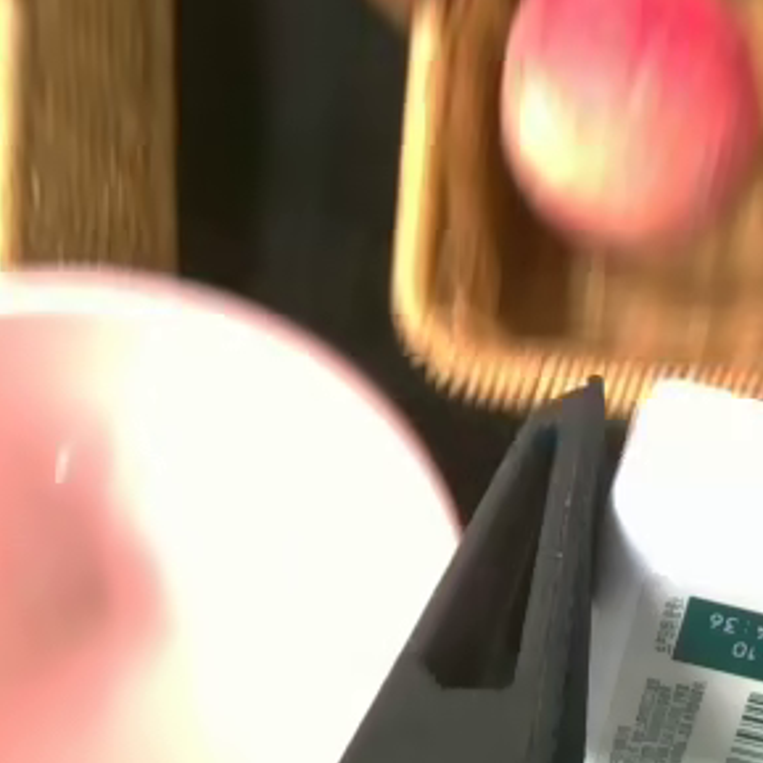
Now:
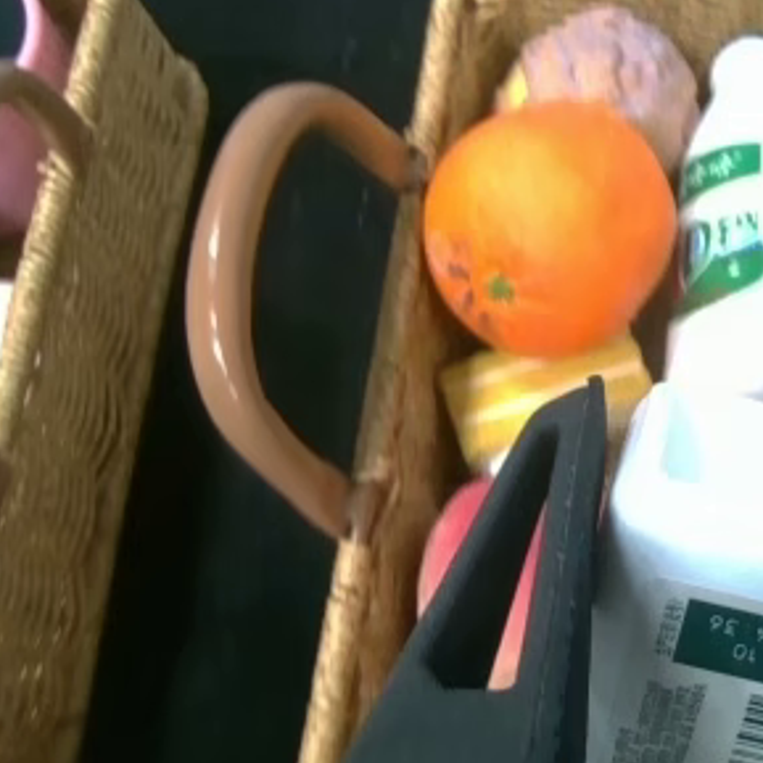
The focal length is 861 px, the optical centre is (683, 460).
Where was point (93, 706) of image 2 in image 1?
[183, 249]
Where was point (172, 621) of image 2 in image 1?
[246, 163]
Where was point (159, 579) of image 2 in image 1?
[225, 117]
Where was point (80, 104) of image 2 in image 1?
out of view
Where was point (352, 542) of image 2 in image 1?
[426, 25]
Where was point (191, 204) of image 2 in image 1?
out of view
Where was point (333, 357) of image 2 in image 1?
out of view
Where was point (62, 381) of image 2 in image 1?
out of view
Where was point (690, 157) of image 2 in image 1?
out of view
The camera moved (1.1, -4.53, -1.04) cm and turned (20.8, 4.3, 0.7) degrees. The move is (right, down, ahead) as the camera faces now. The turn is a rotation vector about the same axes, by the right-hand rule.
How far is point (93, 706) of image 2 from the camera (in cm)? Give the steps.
In image 1: (183, 249)
Lens distortion: too large to triangulate
Depth ≈ 27.0 cm
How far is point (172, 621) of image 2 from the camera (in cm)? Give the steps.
In image 1: (246, 163)
Lens distortion: small
Without the rotation = (246, 163) rotated by (-20.8, -4.3, -0.7) degrees = (186, 487)
Parallax in y = 487 - 621 = -134 px
Pixels from centre = 487 - 460 = 27 px
Depth = (focal length * move down - pixels from centre * move ahead) / parallax = (861 * (-4.53) - 27 * (-1.04)) / (-134) = (-3900.33 - (-28.08)) / (-134) = -3872.25 / (-134) = 28.9 cm
